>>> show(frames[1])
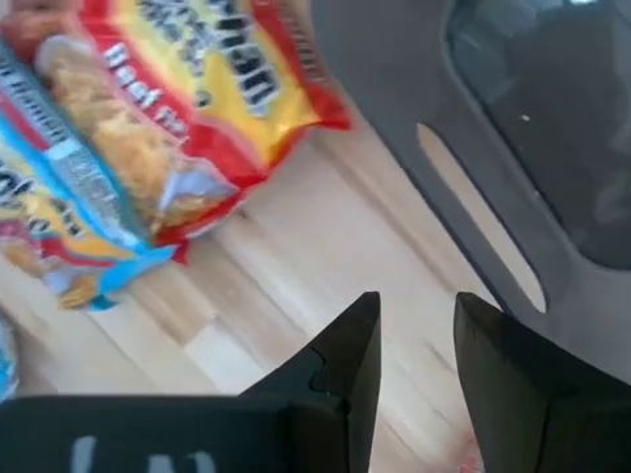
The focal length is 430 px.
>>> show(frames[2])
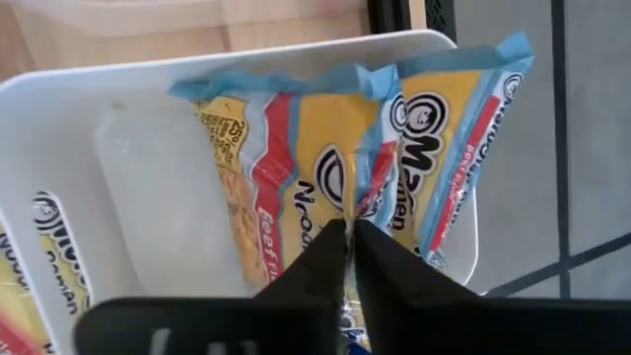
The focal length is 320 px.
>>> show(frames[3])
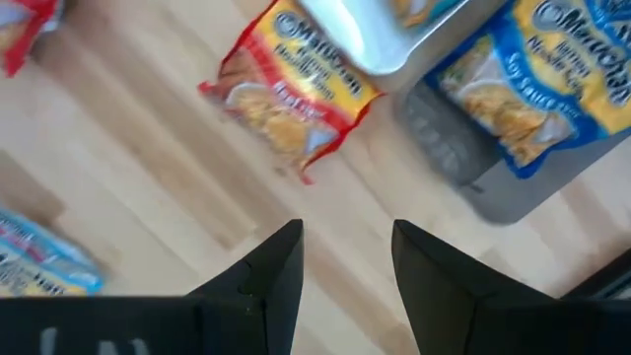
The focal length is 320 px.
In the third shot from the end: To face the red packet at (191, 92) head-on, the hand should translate 0.081 meters to the left and 0.051 meters up.
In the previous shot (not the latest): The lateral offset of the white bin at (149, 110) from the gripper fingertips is 0.108 meters to the left.
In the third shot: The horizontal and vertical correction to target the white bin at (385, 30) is 0.048 meters to the right and 0.081 meters up.
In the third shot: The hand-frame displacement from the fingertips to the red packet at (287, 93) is 0.039 meters to the left, 0.027 meters up and 0.190 meters forward.
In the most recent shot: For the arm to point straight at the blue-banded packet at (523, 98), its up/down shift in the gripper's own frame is 0.026 meters up.
